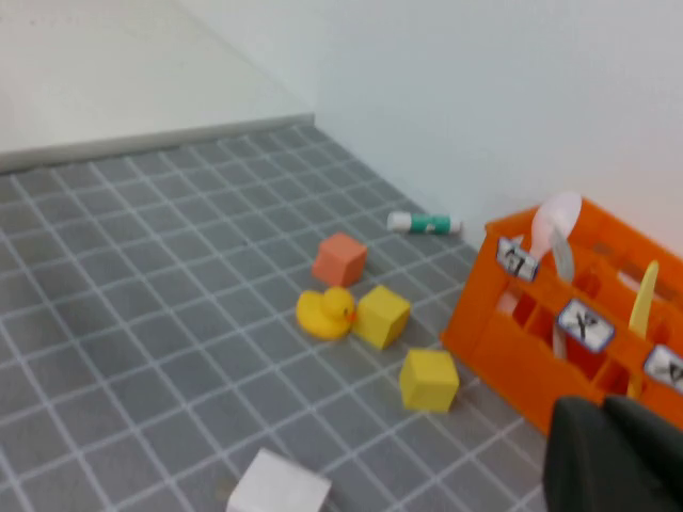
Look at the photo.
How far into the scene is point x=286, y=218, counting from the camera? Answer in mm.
around 675 mm
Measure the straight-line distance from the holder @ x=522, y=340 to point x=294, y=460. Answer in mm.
around 211 mm
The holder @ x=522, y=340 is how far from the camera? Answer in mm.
around 532 mm
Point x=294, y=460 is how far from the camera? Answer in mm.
around 454 mm
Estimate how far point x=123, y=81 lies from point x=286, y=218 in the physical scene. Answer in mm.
around 310 mm
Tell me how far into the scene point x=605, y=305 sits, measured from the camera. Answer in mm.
around 555 mm
